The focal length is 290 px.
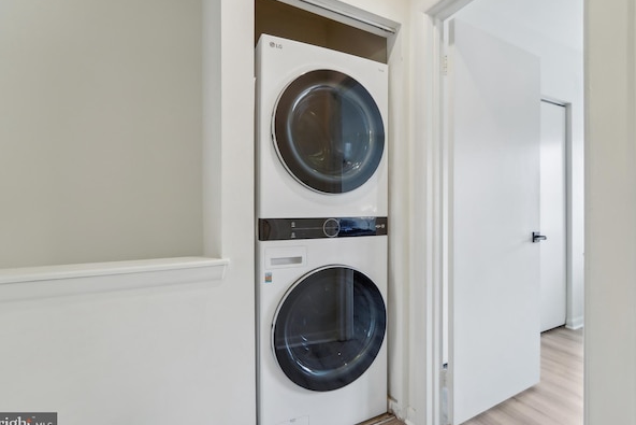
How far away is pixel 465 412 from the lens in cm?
149

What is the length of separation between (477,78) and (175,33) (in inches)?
64.2

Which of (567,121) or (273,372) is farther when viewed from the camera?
(567,121)

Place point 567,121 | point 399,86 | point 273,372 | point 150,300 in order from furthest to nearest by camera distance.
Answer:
1. point 567,121
2. point 399,86
3. point 273,372
4. point 150,300

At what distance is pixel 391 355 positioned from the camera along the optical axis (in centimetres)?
159

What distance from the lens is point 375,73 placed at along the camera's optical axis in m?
1.48

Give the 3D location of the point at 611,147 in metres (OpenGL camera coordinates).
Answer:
(0.81, 0.18, -0.77)

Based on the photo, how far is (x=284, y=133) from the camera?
126 cm

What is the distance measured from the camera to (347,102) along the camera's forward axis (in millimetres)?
1412

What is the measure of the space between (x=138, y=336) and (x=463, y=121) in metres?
1.69

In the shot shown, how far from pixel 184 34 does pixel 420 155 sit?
141 centimetres

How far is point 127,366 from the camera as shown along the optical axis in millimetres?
1025

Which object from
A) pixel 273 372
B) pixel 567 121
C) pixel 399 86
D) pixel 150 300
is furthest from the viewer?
pixel 567 121

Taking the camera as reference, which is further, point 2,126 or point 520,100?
point 520,100

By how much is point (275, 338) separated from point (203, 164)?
93cm

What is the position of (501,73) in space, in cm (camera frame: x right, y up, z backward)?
(104, 79, -160)

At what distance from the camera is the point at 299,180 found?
1291 millimetres

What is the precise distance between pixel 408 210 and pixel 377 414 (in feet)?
3.53

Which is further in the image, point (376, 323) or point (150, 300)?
point (376, 323)

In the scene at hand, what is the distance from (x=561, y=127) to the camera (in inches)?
102

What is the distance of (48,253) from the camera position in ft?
4.45

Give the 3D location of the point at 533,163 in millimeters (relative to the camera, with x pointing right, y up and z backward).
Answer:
(1327, 305, -1738)

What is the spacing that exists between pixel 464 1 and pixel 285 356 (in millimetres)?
1776
